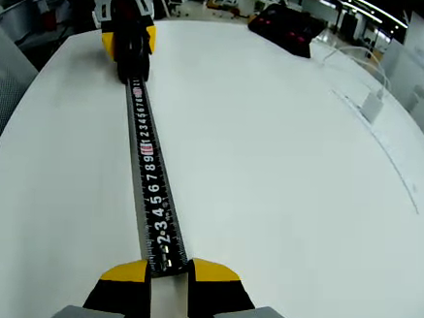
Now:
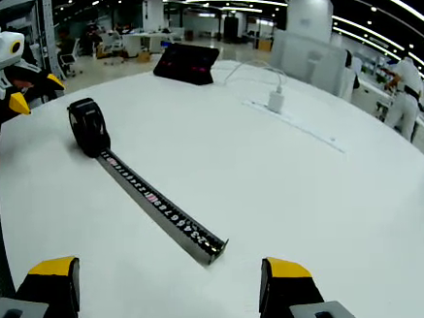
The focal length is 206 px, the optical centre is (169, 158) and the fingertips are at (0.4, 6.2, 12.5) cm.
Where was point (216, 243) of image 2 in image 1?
[177, 256]
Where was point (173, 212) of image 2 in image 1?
[157, 180]
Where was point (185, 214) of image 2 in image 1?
[169, 192]
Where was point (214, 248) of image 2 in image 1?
[170, 263]
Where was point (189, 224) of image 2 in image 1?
[164, 207]
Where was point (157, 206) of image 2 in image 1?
[144, 163]
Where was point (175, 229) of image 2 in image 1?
[143, 203]
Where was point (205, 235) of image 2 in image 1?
[172, 235]
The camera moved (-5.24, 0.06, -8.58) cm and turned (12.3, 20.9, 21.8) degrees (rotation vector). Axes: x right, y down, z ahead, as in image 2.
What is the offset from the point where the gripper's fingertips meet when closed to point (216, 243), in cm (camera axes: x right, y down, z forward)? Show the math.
Same point in image 1: (177, 256)
Lens distortion: small
Corrected for the turn = (177, 256) rotated by (-12.3, -20.9, -21.8) degrees = (149, 323)
Parallax in y = 323 − 243 = 80 px
Pixels from centre = 323 − 158 = 165 px
Depth = (focal length × move down − pixels from centre × move ahead) / parallax = (206 × 0.06 − 165 × (-8.58)) / 80 = (12.36 − (-1415.7)) / 80 = 1428.06 / 80 = 17.9 cm
Right of the camera ≈ 4.4 cm
Down from the camera ≈ 8.0 cm
From the fingertips = (right, down, depth) − fingertips = (4.4, 8.0, 17.9) − (0.4, 6.2, 12.5) = (4.0, 1.8, 5.4) cm
Between the fingers? no
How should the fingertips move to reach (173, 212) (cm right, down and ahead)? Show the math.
Same point in image 1: (157, 180)
Lens distortion: small
Corrected for the turn = (157, 180) rotated by (-12.3, -20.9, -21.8) degrees = (95, 249)
Parallax in x = 95 − 173 = -78 px
Pixels from centre = 95 − 169 = -74 px
Depth = (focal length × move right − pixels from centre × move ahead) / parallax = (206 × (-5.24) − (-74) × (-8.58)) / (-78) = (-1079.44 − 634.92) / (-78) = -1714.36 / (-78) = 22.0 cm
Right of the camera ≈ 0.4 cm
Down from the camera ≈ 6.0 cm
From the fingertips = (right, down, depth) − fingertips = (0.4, 6.0, 22.0) − (0.4, 6.2, 12.5) = (0.0, -0.2, 9.5) cm
Between the fingers? no
